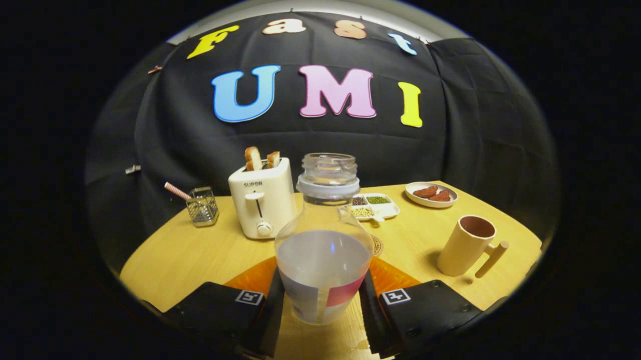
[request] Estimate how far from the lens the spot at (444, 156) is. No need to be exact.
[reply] 88 cm
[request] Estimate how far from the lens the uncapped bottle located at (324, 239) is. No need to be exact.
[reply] 8 cm
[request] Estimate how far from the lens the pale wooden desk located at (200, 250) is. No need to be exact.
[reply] 25 cm
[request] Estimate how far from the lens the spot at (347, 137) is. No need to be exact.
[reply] 66 cm
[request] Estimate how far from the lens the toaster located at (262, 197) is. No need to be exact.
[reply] 28 cm
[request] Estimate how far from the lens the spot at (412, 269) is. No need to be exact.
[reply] 22 cm
